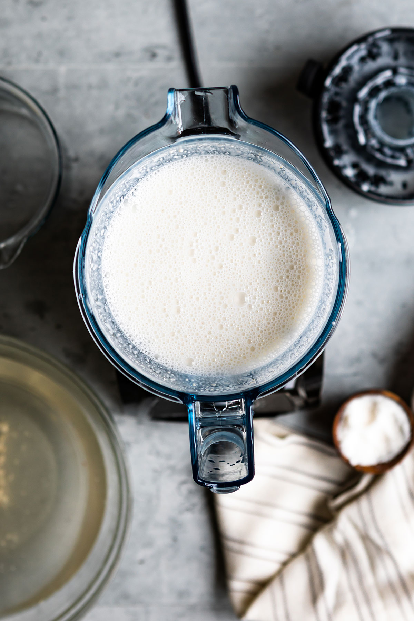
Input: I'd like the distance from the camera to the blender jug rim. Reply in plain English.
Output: The camera is separated from the blender jug rim by 19.9 inches.
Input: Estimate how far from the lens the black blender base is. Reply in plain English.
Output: The camera is separated from the black blender base by 24.5 inches.
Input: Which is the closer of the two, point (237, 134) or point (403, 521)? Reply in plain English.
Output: For point (237, 134) versus point (403, 521), closer to the camera is point (237, 134).
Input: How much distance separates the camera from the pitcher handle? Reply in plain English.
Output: The pitcher handle has a depth from the camera of 19.4 inches.
